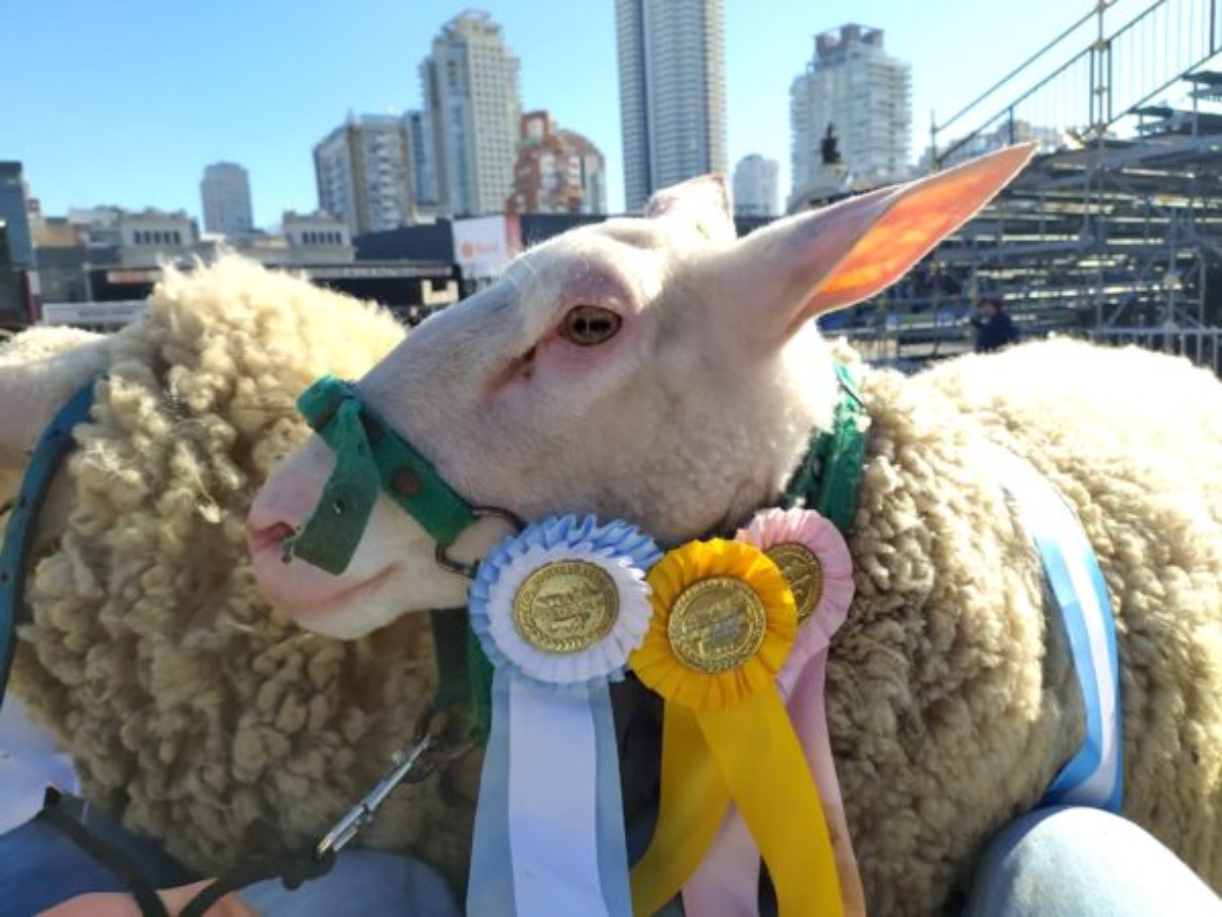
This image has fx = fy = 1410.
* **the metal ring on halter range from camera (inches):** 32.8
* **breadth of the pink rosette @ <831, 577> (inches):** 3.4
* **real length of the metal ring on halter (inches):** 2.1
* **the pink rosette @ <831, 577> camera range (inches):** 33.3
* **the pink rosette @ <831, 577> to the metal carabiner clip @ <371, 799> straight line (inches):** 11.8
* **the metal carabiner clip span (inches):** 3.8
